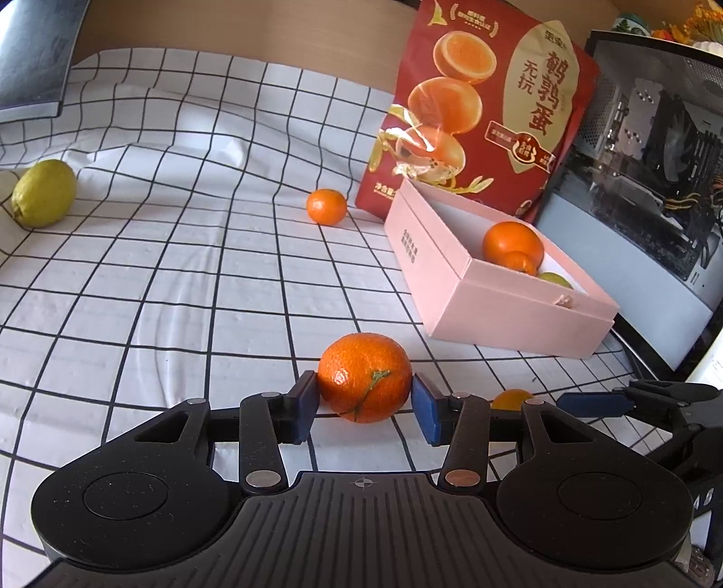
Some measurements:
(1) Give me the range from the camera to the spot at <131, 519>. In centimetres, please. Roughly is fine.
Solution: 4
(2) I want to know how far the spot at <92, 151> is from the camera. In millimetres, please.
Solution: 264
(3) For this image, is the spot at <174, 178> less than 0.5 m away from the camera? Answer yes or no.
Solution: Yes.
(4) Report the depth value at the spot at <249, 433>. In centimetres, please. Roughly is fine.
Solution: 8
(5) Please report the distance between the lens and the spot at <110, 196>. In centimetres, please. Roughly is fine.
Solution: 27
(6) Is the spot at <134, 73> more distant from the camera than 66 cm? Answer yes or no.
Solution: No.
